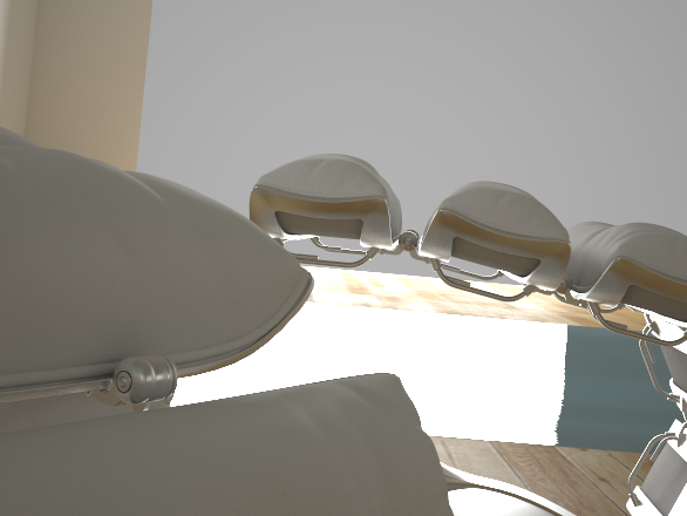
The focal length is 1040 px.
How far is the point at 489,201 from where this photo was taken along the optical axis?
924 mm

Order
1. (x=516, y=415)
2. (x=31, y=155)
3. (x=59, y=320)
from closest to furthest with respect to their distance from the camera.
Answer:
(x=59, y=320), (x=31, y=155), (x=516, y=415)

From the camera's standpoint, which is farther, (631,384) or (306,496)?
(631,384)

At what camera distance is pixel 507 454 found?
177cm

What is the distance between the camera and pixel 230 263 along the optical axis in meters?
0.52

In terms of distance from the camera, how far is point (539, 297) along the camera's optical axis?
5.91 meters

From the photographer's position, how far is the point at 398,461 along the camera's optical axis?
0.45m

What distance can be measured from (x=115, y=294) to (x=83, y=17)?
22.0 feet

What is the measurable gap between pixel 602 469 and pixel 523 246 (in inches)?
36.3

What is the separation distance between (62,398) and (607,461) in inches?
37.4

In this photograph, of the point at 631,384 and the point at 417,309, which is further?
the point at 417,309

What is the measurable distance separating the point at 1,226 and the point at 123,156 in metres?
6.56

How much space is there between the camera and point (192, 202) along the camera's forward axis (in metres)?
0.52

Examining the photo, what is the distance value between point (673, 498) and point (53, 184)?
1017 millimetres

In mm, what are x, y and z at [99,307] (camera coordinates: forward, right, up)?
(445, -104, -21)

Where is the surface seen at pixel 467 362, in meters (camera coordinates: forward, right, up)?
(2.86, 0.34, -0.29)

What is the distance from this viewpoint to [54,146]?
22.3 ft

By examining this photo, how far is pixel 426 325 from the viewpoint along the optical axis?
3.77 m

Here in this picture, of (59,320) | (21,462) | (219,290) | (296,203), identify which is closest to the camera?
(21,462)

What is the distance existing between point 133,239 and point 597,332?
12.5ft

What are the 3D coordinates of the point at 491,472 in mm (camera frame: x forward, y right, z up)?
(1635, 230, -331)

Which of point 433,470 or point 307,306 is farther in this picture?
point 307,306

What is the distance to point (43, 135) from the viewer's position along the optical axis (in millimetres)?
6776
